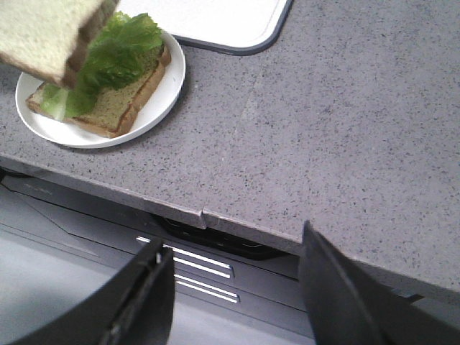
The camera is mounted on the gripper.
Q: To center the gripper on the plate at (x=67, y=134), go left or right?
(A) right (B) left
A: (B) left
Q: What advance is still needed to bring the fingertips level with the bread at (x=44, y=41)?
(A) 14.2 centimeters (B) 24.3 centimeters (C) 4.8 centimeters (D) 8.3 centimeters
A: (B) 24.3 centimeters
Q: How far does the lettuce sit from the gripper fingertips?
(A) 59.0 centimeters (B) 30.8 centimeters (C) 113.0 centimeters
A: (B) 30.8 centimeters
Q: Quick check: fingertips to the plate at (x=67, y=134), along the approach axis, how far?
(A) 6.2 centimeters (B) 12.6 centimeters (C) 25.4 centimeters
A: (C) 25.4 centimeters
Q: How far is the bread at (x=44, y=41) from the tool's pointing line, up or down, in the wrist camera image?
(A) 6.2 centimeters up (B) 6.2 centimeters down
A: (A) 6.2 centimeters up
Q: Should you shift left or right to be lined up with the bread at (x=44, y=41)?
(A) right (B) left
A: (B) left
